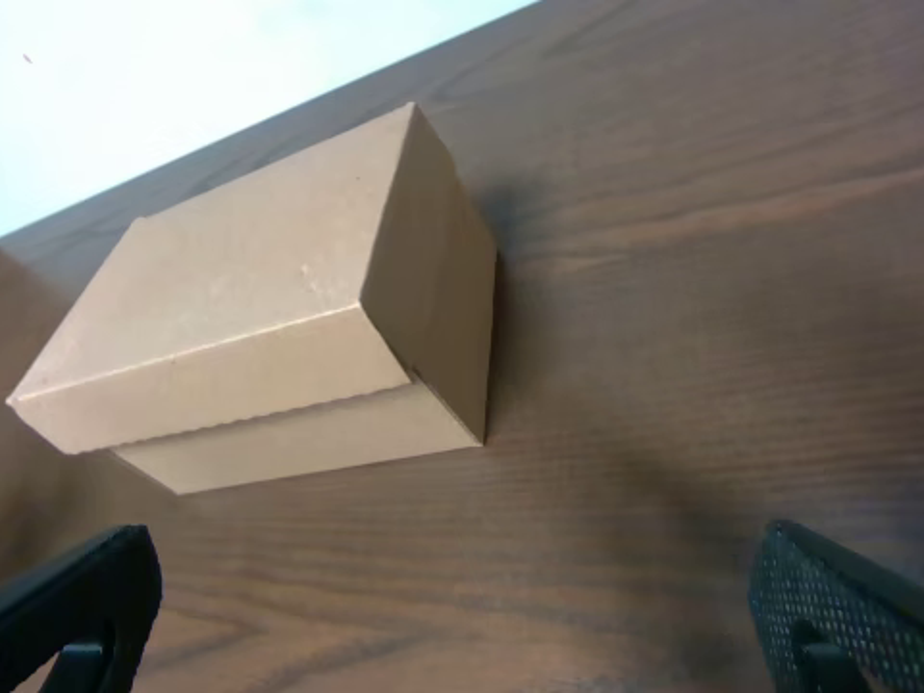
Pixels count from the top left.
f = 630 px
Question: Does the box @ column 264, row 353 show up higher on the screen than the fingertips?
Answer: yes

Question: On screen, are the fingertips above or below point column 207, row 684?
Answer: above

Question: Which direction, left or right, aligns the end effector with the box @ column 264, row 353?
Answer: left

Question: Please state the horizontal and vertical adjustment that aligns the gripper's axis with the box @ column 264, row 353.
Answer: left 68 mm, then down 26 mm

